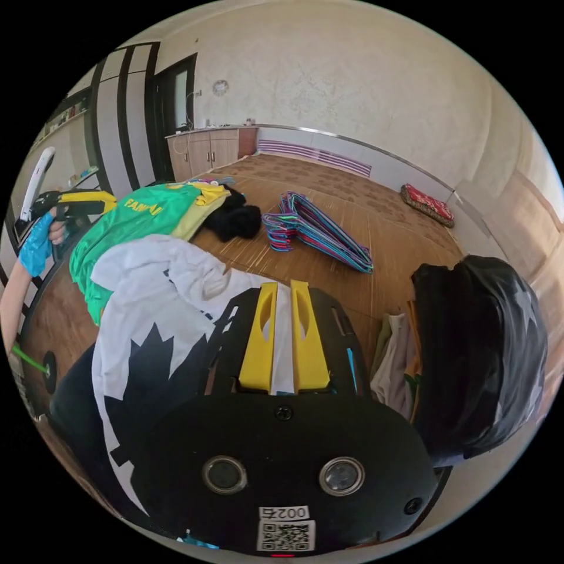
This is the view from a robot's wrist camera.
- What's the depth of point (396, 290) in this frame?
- It's about 55.8 cm away.
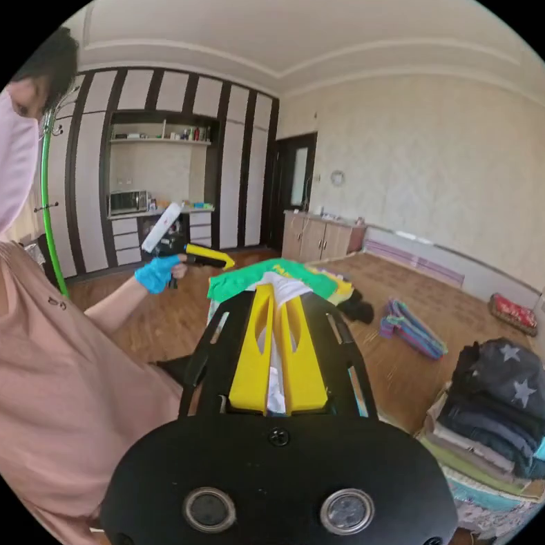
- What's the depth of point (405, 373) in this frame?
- It's about 64.3 cm away.
